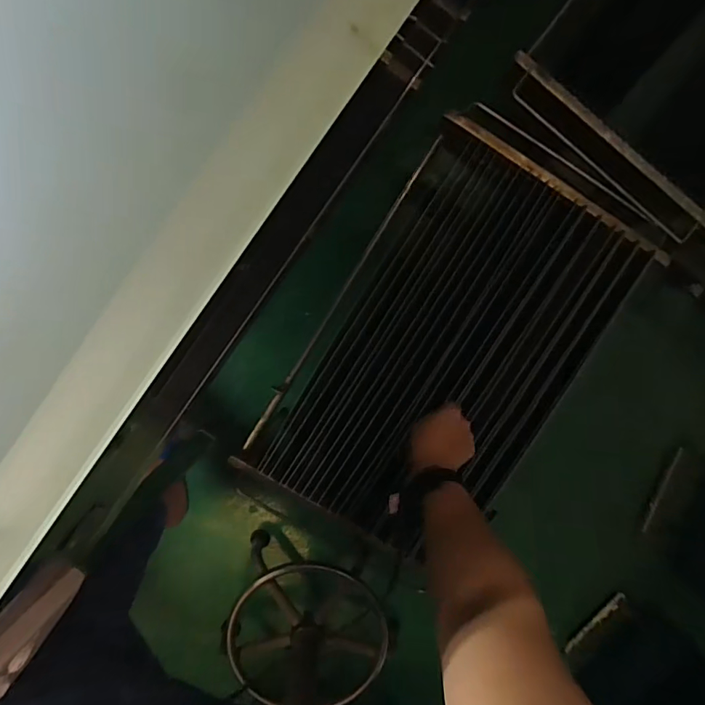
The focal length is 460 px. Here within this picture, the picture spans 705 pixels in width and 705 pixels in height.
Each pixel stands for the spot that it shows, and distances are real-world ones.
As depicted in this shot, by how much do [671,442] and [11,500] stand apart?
125.7 cm

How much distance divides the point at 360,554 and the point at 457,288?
0.57 m

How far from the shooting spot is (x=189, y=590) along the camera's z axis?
956 mm

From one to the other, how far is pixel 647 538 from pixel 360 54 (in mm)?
1327

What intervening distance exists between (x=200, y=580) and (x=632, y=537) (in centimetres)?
102.0

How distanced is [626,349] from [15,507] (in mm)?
1196

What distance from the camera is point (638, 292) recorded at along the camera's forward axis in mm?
1020

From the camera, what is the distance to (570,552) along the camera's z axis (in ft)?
3.71

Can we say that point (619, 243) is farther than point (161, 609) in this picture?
No

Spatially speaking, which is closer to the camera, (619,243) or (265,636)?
(619,243)

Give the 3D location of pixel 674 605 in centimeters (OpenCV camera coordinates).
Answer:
(81.6, 64.1, 115.4)

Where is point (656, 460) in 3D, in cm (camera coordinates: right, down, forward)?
(72.7, 25.8, 109.0)

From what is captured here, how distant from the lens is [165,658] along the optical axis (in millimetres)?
925

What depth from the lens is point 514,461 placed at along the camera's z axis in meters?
0.70

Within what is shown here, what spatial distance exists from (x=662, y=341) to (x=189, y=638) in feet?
3.94

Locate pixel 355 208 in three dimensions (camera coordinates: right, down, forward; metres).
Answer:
(0.005, -0.295, 0.937)

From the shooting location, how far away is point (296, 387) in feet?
2.37

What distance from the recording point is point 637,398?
3.538 feet

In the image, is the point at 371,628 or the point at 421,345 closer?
the point at 421,345

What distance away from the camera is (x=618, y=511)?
1118mm

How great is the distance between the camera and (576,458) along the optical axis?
111.3cm
